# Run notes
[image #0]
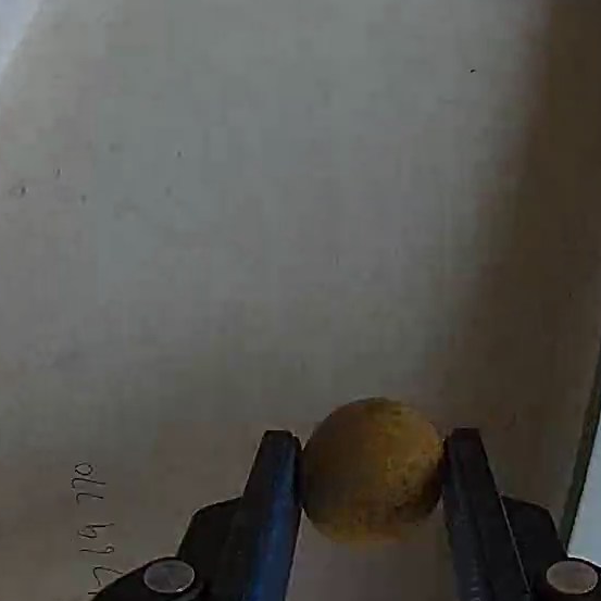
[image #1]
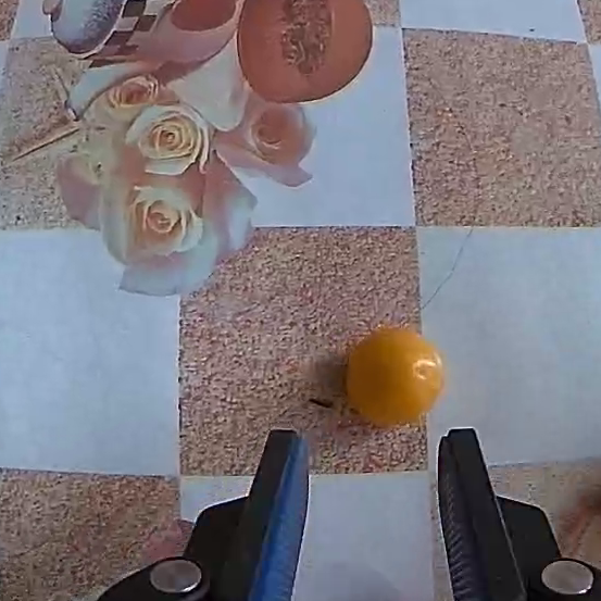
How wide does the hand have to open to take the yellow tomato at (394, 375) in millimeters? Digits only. 25
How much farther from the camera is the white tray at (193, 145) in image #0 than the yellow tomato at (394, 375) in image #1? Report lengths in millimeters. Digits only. 42
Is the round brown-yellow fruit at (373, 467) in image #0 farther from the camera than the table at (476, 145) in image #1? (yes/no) No
